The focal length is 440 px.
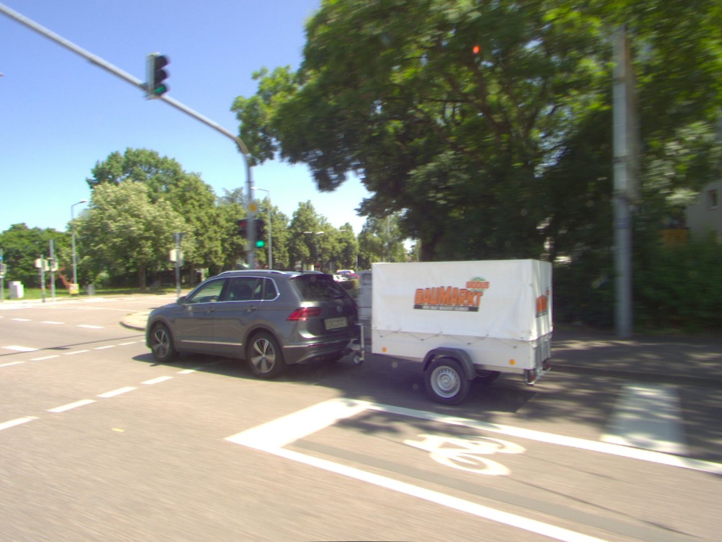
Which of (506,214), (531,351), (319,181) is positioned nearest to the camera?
(531,351)

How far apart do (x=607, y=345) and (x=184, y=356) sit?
7.91 m

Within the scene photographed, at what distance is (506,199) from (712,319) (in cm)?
501

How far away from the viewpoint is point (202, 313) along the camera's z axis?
7.58 metres

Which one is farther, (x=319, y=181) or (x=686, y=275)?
(x=319, y=181)

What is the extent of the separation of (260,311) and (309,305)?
0.89 meters

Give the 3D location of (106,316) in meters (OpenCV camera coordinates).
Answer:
(-11.17, 1.92, 19.29)

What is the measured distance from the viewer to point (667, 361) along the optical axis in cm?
718

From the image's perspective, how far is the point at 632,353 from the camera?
306 inches

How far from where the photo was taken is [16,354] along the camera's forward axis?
9241 mm

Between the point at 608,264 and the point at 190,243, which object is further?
the point at 190,243

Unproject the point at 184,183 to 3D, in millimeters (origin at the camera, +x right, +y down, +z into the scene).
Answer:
(-23498, -11233, 59070)

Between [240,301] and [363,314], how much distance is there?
201cm

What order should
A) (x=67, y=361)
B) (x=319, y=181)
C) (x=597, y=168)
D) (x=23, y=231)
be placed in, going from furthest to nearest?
(x=23, y=231) > (x=319, y=181) > (x=597, y=168) > (x=67, y=361)

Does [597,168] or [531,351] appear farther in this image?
[597,168]

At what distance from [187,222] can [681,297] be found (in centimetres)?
5457

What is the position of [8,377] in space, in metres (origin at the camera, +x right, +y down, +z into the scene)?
(-5.54, 1.61, 6.88)

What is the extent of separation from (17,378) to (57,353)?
2.57 metres

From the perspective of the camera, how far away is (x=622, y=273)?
919 centimetres

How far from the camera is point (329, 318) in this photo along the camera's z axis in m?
6.40

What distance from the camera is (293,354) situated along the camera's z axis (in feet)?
21.0

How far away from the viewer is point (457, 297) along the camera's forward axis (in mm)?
5391

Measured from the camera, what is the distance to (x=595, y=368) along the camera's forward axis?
7013 millimetres
